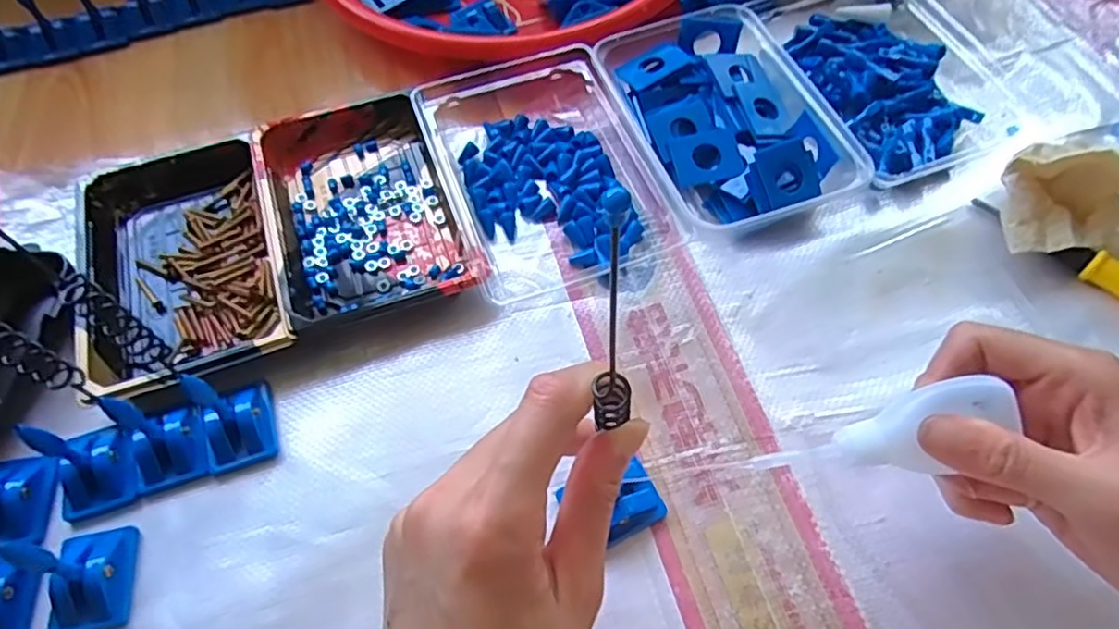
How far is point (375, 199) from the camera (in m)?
0.396
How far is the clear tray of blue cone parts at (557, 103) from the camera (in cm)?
41.7
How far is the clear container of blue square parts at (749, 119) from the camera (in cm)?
41.8
